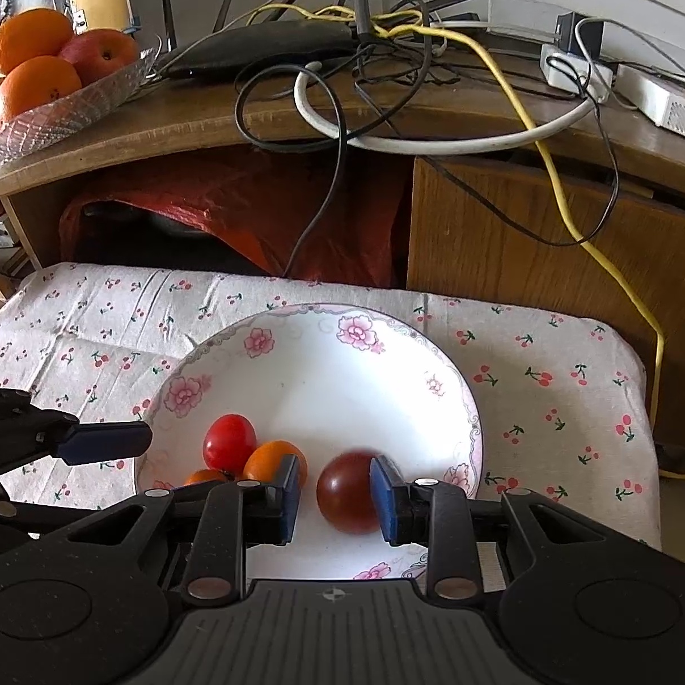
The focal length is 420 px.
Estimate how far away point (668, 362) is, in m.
0.257
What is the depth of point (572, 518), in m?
0.073
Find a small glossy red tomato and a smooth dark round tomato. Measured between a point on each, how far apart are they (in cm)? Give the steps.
Small glossy red tomato: at (228, 445), depth ≈ 21.2 cm
Smooth dark round tomato: at (341, 491), depth ≈ 17.9 cm
Offset in the image plane ≈ 6.0 cm
Depth offset = 21.2 - 17.9 = 3.3 cm
Total distance = √(offset in the image plane² + depth offset²) = √(6.0² + 3.3²) = 6.8 cm
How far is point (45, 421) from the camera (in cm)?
14.0
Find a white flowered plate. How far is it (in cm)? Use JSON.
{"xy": [329, 379], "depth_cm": 25.9}
